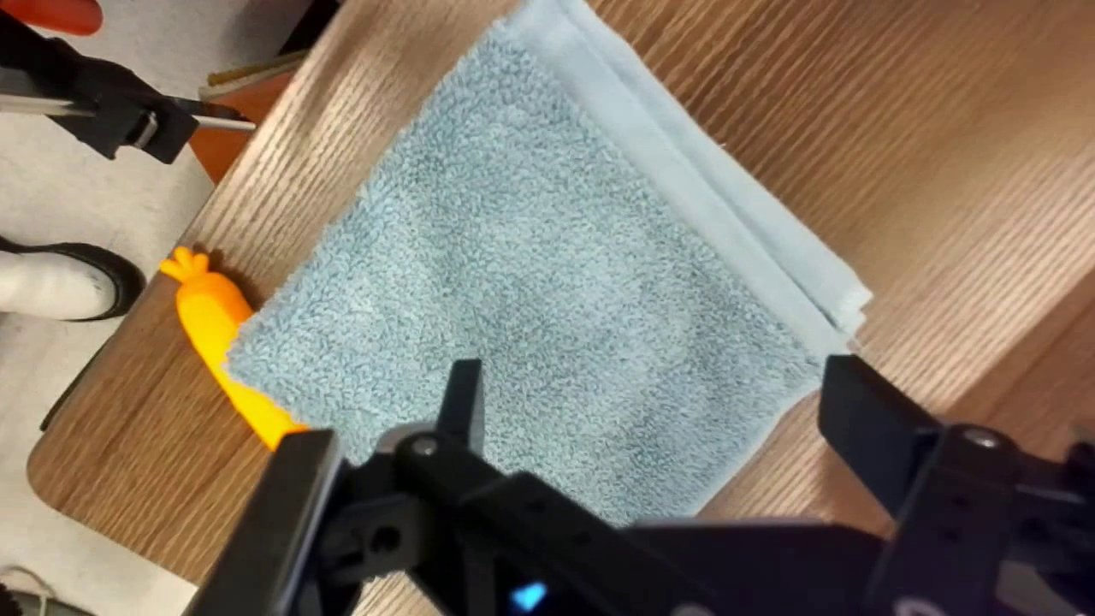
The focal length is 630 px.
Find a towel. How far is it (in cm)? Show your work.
Pixel: (557, 245)
Endpoints: (376, 164), (743, 461)
Size in the image = √((743 - 376)² + (461 - 164)²) = 472 px
Real size ≈ 19.7 cm
Depth = focal length × real size / size in the image = 630 × 19.7 / 472 = 26.3 cm
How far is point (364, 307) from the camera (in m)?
0.242
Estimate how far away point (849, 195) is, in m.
0.249
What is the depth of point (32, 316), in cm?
96.1
